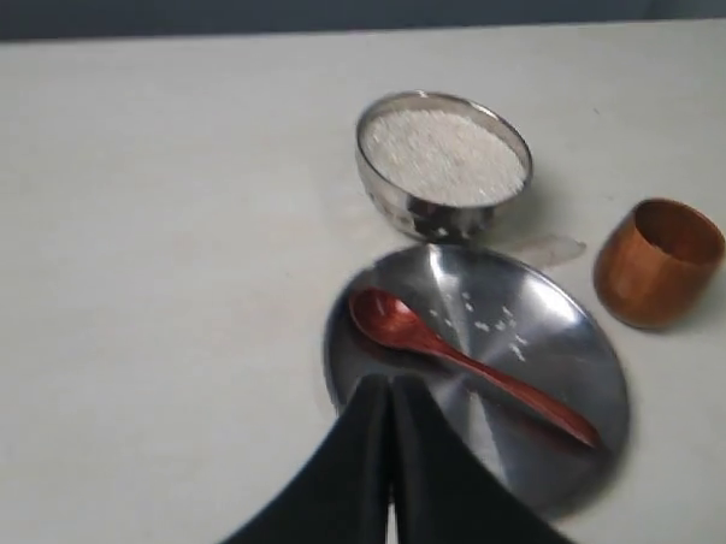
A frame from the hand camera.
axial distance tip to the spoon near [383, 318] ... 27.0 cm
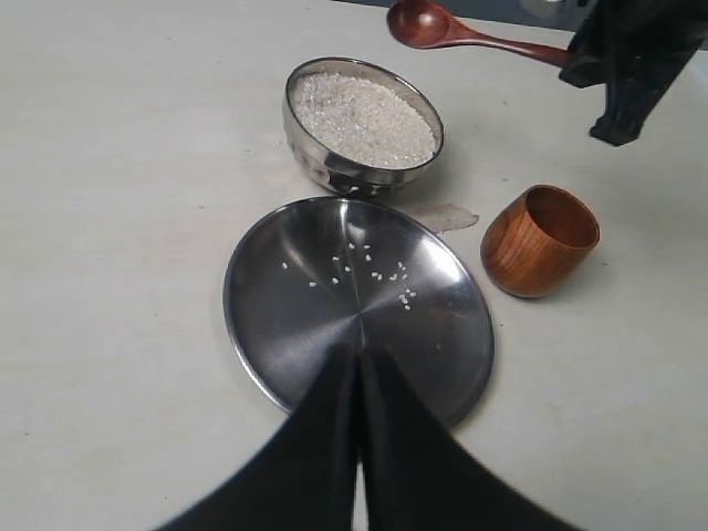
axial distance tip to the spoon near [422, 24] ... 31.5 cm
